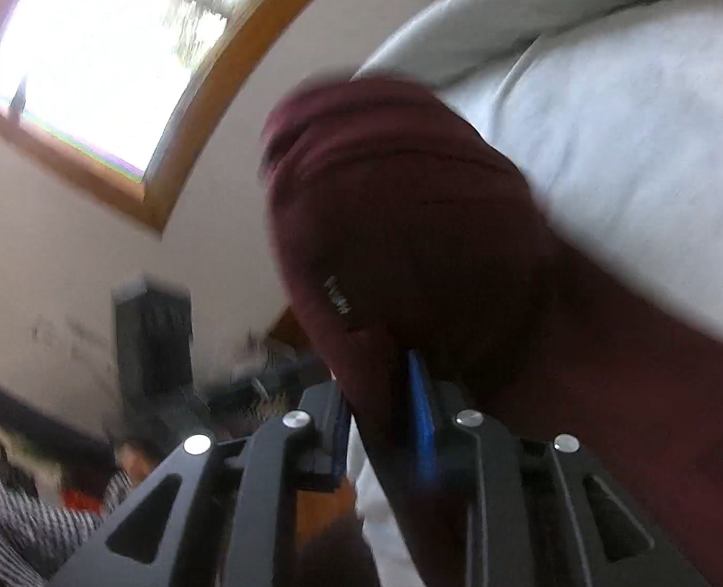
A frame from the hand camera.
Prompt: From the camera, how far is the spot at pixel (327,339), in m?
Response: 0.112 meters.

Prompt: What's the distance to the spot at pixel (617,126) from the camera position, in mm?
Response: 173 millimeters.

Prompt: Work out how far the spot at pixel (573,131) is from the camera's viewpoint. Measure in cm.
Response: 21.0 centimeters.

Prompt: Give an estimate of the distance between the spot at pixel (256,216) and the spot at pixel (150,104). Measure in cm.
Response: 68.7 centimeters.

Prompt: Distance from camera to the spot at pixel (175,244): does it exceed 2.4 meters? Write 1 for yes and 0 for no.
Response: 0

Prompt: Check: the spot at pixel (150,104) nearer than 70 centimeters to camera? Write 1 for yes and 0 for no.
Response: 0

